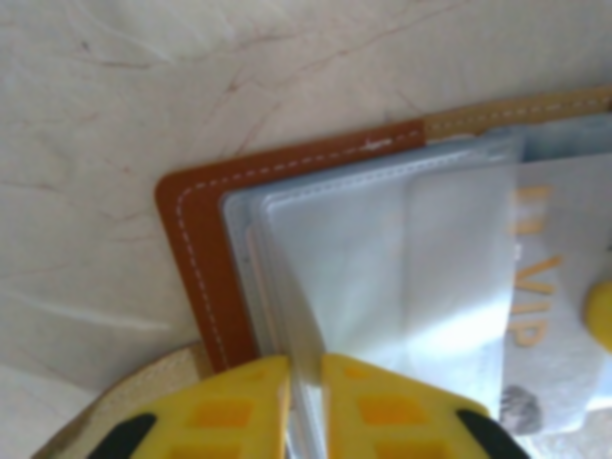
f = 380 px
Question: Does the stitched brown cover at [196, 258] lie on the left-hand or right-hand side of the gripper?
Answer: left

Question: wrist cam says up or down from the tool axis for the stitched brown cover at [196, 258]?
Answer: up

